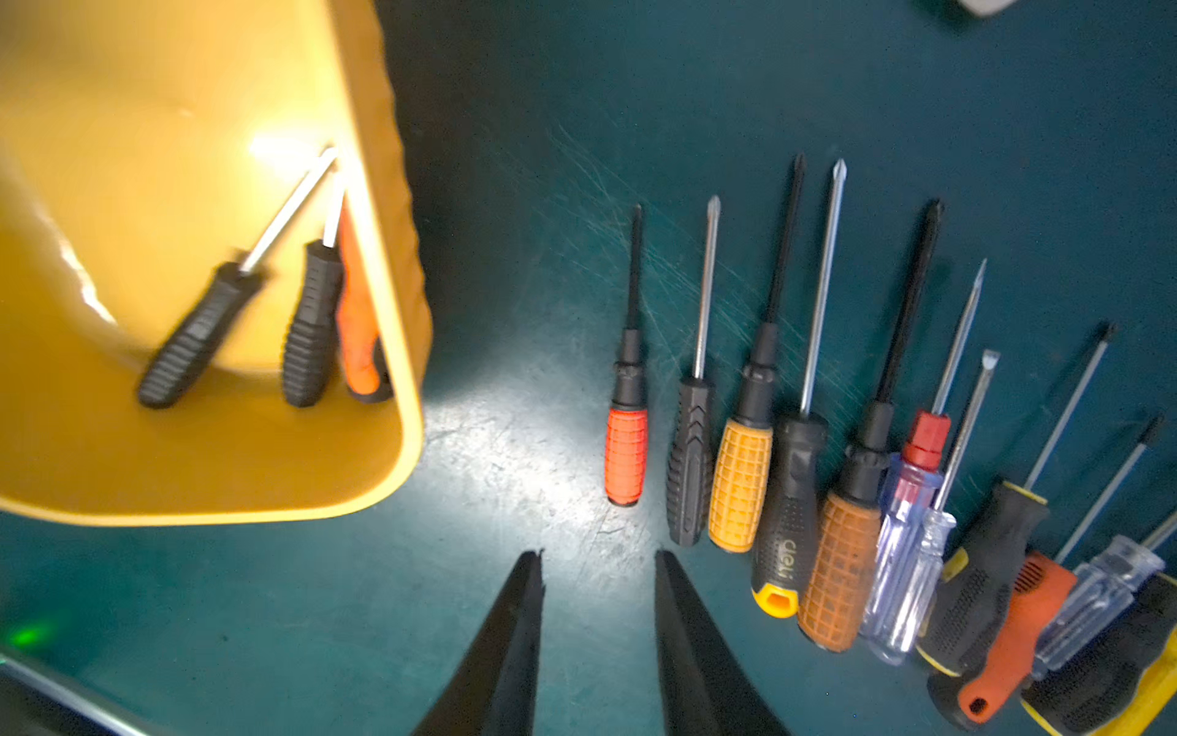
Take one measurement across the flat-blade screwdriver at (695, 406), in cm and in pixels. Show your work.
True span ≈ 14.5 cm
Edges: (682, 545), (717, 197)
Span in the image = sqrt((717 - 682)^2 + (545 - 197)^2) = 350 px
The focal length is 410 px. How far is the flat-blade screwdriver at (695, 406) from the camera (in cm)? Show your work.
Distance = focal length * true span / span in the image = 410 * 14.5 / 350 = 17.0 cm
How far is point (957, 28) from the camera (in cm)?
15.5
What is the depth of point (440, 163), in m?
0.176
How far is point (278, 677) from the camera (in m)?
0.238
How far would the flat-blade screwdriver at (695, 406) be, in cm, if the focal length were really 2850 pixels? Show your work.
Distance = focal length * true span / span in the image = 2850 * 14.5 / 350 = 118.1 cm
